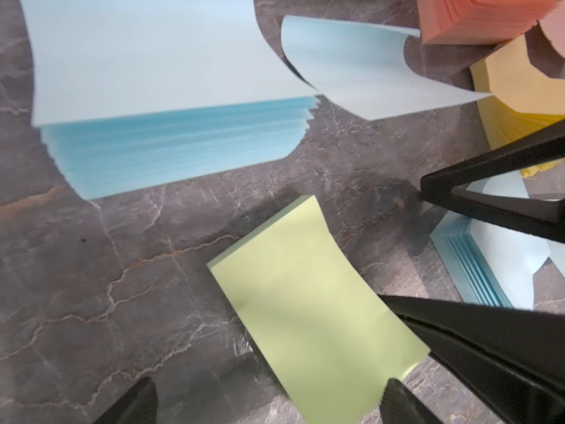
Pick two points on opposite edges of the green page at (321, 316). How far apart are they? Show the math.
True size ≈ 4.9 cm
Edges: (265, 358), (366, 283)
Size in the image = √((366 − 265)² + (358 − 283)²) = 126 px
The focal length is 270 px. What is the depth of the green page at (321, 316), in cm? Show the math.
Depth = focal length × true size ÷ size in the image = 270 × 4.9 ÷ 126 = 10.5 cm
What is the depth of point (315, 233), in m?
0.114
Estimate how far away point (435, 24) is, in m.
0.147
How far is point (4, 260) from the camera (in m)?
0.085
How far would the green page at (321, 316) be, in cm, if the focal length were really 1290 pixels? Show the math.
Depth = focal length × true size ÷ size in the image = 1290 × 4.9 ÷ 126 = 50.2 cm
